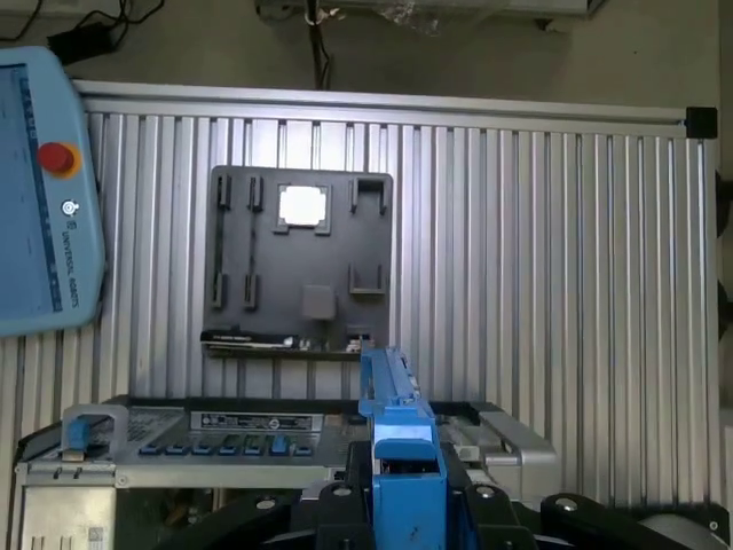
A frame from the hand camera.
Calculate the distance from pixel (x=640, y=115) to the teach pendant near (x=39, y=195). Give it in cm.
about 70.0 cm
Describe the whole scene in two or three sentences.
A ribbed silver metal work surface fills most of the view, with a dark fixture tray holding a few small parts near the middle and a light blue Universal Robots teach pendant with a red button at the left. Along the bottom is an open metal electronics chassis with blue tabs, partly hidden by a black gripper and the blue part between its jaws. Some dark cables lie on the floor beyond the far edge of the surface.
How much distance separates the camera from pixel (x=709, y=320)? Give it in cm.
about 55.1 cm
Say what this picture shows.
A robot gripper with a blue part between its jaws is above a ribbed metal work surface with a dark tray, an open piece of electronic equipment and a teach pendant on it.
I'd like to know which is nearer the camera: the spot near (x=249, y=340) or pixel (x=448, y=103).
the spot near (x=249, y=340)
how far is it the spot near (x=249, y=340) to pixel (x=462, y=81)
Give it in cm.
about 125.7 cm
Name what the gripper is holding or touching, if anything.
A blue plastic part
